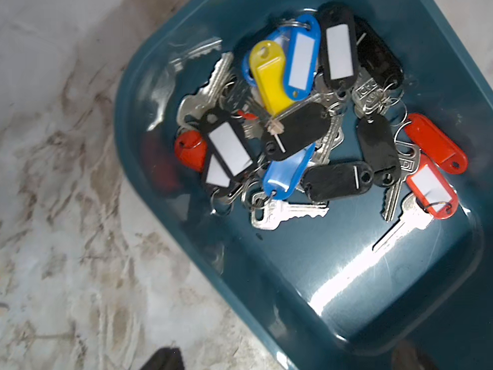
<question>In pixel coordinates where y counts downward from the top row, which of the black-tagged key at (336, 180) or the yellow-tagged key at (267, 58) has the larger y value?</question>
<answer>the black-tagged key</answer>
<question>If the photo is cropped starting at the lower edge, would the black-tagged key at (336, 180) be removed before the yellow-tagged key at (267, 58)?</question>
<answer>yes</answer>
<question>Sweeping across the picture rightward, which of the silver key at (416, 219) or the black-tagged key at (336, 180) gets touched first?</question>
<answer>the black-tagged key</answer>
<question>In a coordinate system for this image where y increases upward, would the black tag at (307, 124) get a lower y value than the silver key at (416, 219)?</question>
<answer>no</answer>
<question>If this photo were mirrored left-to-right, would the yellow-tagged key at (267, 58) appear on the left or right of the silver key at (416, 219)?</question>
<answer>right</answer>
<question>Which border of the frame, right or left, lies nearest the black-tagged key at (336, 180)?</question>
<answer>right</answer>
